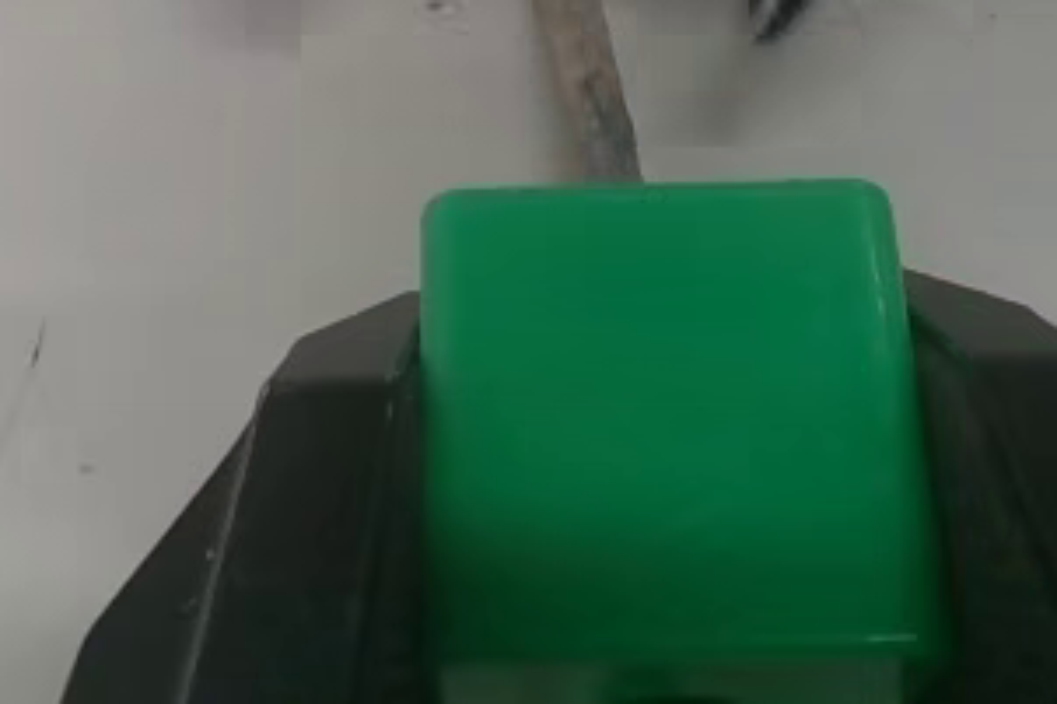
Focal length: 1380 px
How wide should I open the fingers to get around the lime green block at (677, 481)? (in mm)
27 mm
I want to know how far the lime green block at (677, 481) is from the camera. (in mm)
75 mm
